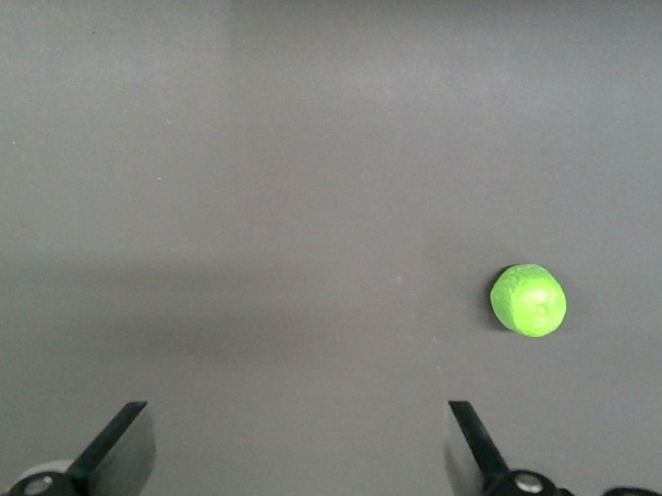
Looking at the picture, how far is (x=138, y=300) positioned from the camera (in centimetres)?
57.4

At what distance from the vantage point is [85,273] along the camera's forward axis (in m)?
0.57

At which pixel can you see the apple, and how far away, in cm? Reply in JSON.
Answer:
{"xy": [530, 300], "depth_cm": 51.1}

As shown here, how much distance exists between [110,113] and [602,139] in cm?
53.5

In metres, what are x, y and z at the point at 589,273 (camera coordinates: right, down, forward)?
(0.298, 0.030, 0.574)

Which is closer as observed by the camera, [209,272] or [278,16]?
[278,16]

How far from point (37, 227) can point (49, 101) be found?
14.1cm

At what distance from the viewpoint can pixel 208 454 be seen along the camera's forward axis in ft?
2.03

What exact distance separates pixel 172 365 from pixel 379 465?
11.28 inches

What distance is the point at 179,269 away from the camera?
56.7 centimetres

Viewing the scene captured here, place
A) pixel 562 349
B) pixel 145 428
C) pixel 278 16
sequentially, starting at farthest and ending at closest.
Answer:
pixel 562 349, pixel 278 16, pixel 145 428

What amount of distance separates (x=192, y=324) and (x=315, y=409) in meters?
0.18

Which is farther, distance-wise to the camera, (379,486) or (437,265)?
(379,486)

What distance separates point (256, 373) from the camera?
595 millimetres

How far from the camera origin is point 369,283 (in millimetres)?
573

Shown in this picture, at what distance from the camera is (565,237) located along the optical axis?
0.56 m

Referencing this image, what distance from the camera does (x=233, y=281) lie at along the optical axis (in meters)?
0.57

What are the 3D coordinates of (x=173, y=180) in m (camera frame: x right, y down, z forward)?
(-0.175, -0.075, 0.545)
